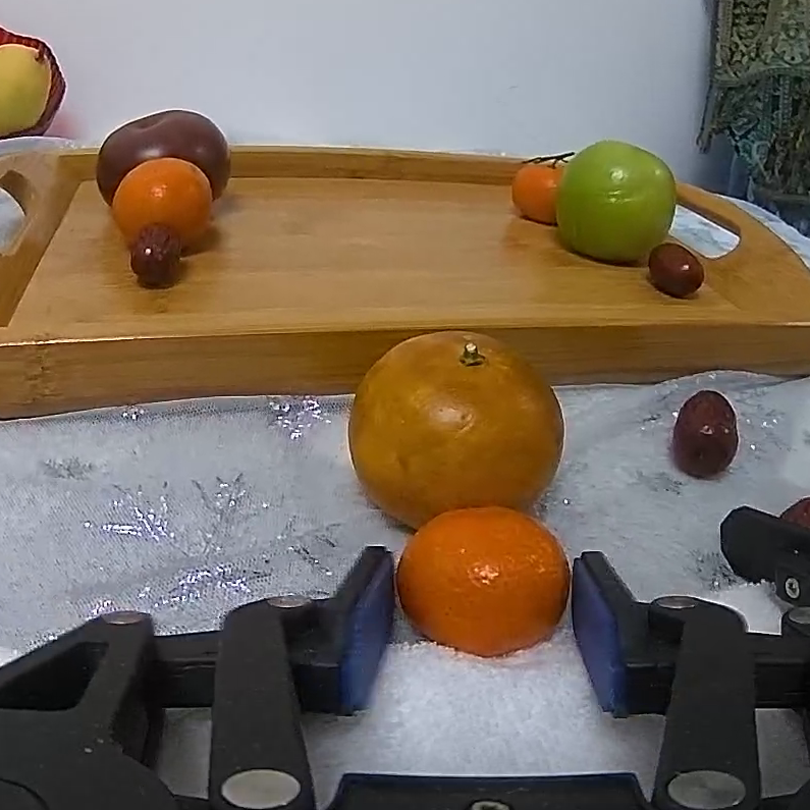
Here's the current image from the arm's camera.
Q: Is a leftward move in the image the correct choice for getting from the small mandarin seen at [535, 193] to the dark plum?
A: yes
Q: Would the red date need a longer hook than the large orange seen at [456, 441] to pull it in to the camera?
A: yes
Q: Which of the red date or the green apple would a right-to-left scan of the image pass over first?
A: the green apple
Q: A curtain drawn sideways across the camera's view hides the small mandarin seen at [535, 193] sooner than the dark plum. Was it drawn from the left or right?
A: right
Q: If y counts upward from the bottom of the image, does max(y of the dark plum, y of the large orange seen at [456, 441]) equal the y of the dark plum?
A: yes
Q: Applying a synthetic depth-of-field filter focused right near the lens, which would lose less detail, the dark plum or the large orange seen at [456, 441]?
A: the large orange
